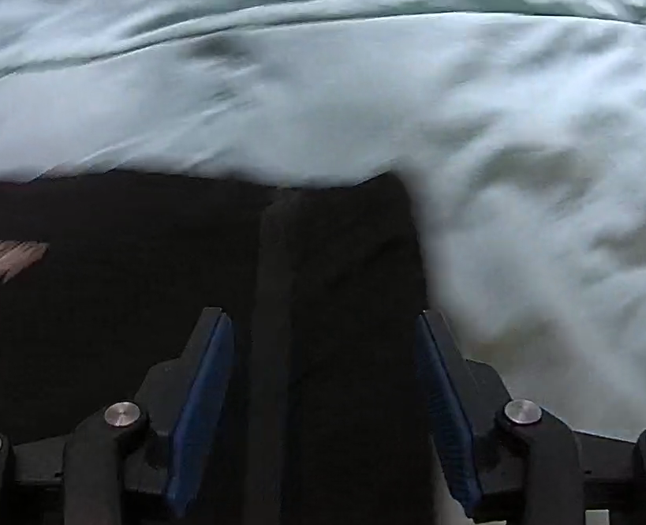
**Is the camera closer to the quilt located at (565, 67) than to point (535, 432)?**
No.

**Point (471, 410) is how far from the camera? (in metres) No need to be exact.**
0.08 m.

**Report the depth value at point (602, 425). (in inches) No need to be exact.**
8 in.

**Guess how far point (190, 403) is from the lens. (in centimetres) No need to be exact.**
9 cm.

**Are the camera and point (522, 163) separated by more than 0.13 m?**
Yes.

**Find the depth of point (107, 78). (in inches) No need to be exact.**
13 in.

